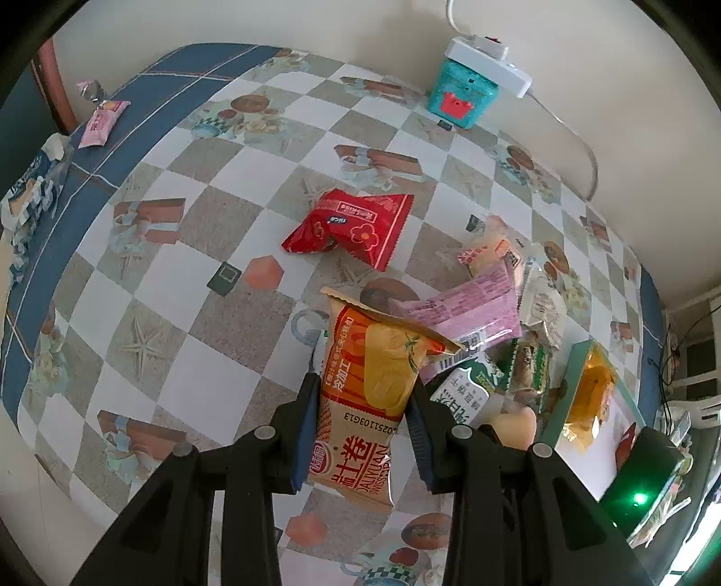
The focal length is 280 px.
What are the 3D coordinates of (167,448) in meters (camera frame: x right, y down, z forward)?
(-0.145, 0.105, 0.152)

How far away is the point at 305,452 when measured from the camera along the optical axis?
0.264 ft

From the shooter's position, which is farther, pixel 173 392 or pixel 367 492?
pixel 173 392

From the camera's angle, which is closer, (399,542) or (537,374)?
(399,542)

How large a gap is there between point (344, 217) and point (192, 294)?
0.433 feet

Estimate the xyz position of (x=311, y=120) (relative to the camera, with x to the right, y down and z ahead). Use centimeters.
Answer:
(-5.6, -21.8, 26.2)

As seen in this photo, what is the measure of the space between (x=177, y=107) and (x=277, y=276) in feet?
1.000

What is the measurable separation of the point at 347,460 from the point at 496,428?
0.479ft

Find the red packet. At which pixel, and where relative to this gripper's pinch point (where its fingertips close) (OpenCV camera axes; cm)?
(356, 226), offset (-0.2, -9.1, 5.1)

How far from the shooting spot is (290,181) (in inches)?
9.18

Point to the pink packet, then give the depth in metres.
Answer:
[469,311], 0.168 metres

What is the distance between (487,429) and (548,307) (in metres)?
0.132

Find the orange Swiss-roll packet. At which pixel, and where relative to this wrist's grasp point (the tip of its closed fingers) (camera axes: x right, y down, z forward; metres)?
(367,397), offset (0.003, -0.001, -0.029)

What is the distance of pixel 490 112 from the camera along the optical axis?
12.75 inches

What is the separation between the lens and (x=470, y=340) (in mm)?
170

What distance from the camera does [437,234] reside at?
9.85 inches

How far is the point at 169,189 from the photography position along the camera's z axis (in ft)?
0.675

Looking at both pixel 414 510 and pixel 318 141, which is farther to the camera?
pixel 318 141

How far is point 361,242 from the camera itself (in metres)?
0.179

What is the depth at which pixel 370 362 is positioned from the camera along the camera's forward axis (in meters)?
0.102
